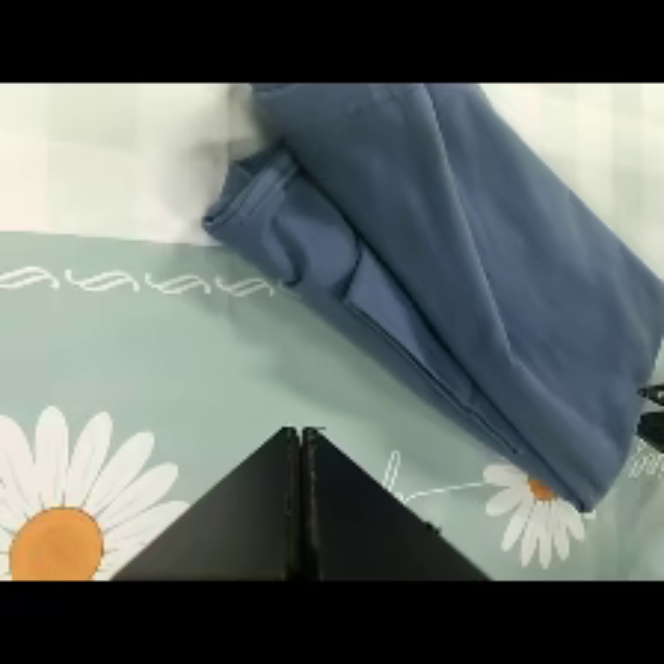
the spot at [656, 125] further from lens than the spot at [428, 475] yes
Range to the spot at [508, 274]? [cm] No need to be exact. around 42 centimetres
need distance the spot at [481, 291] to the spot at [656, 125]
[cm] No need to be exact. around 28 centimetres
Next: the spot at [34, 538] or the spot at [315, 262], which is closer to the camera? the spot at [34, 538]
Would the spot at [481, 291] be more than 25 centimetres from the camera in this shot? yes
